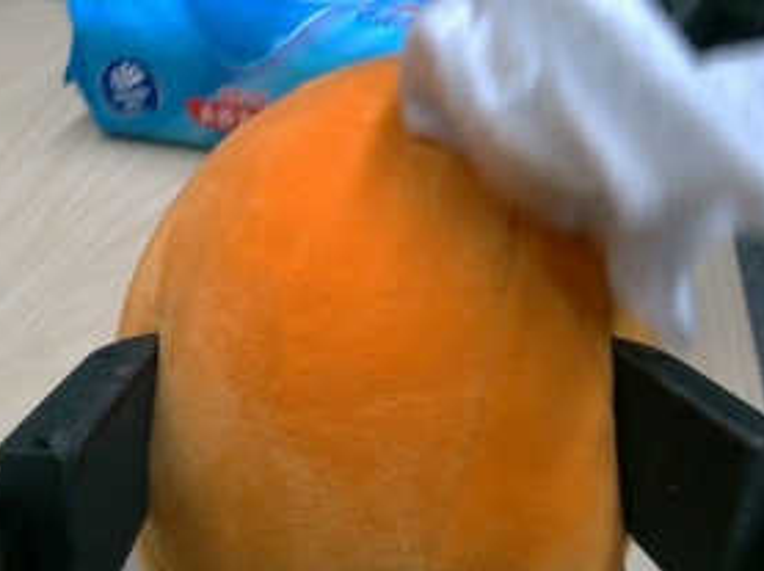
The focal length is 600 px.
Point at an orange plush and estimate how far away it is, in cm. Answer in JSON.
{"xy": [382, 525], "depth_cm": 7.0}
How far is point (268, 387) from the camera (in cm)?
7.4
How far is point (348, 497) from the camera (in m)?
0.070
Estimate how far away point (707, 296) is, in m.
0.230
